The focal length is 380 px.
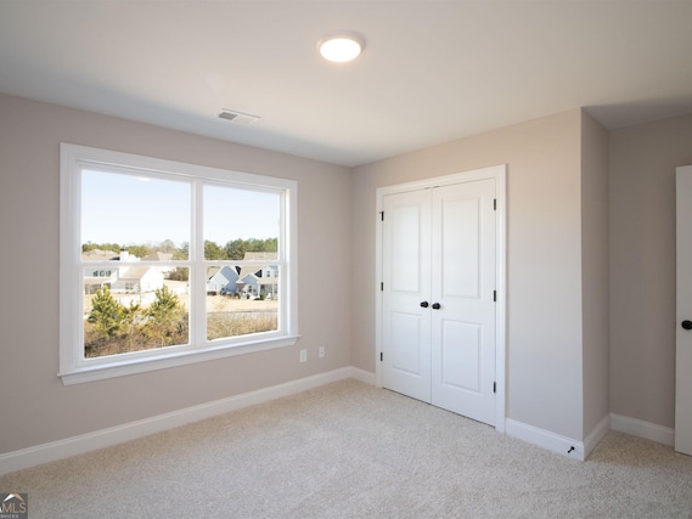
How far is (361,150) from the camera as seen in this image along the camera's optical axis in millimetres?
3857

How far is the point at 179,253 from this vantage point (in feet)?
11.1

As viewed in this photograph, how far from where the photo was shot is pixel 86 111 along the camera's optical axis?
2796 mm

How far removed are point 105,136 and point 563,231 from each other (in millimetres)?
3547

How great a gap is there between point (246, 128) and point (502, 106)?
6.63 ft

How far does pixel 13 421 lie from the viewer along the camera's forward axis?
98.8 inches

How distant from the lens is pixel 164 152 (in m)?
3.20

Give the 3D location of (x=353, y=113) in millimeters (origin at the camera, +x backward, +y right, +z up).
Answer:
(-2890, 54, 1108)

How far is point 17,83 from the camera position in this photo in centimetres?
234

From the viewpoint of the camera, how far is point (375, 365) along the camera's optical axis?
430 cm

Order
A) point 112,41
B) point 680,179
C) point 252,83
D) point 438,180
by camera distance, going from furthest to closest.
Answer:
1. point 438,180
2. point 680,179
3. point 252,83
4. point 112,41

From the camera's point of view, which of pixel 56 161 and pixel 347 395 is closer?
pixel 56 161

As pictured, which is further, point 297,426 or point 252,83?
point 297,426

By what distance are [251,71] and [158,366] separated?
2.42 metres

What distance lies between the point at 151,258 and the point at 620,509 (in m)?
3.69

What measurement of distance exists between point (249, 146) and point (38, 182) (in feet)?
5.68

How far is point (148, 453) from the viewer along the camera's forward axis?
2.76 metres

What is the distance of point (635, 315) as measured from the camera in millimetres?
3149

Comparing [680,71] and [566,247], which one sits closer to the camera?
[680,71]

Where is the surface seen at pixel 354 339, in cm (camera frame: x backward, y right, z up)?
(-457, 10, -96)

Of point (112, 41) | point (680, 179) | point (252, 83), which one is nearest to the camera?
point (112, 41)

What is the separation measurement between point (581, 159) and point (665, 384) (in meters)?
1.89

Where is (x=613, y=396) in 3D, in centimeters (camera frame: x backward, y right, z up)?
(-326, 226, -116)
